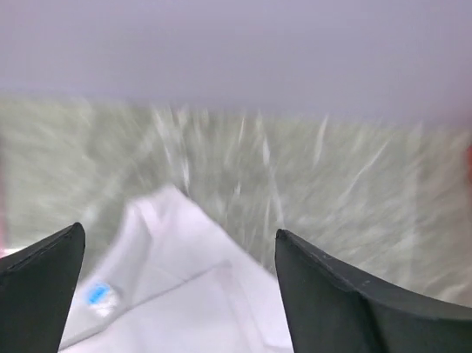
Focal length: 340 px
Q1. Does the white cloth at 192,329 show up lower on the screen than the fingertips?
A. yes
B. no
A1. A. yes

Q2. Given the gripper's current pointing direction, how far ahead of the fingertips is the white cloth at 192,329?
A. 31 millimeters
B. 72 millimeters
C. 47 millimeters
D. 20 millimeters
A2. A. 31 millimeters

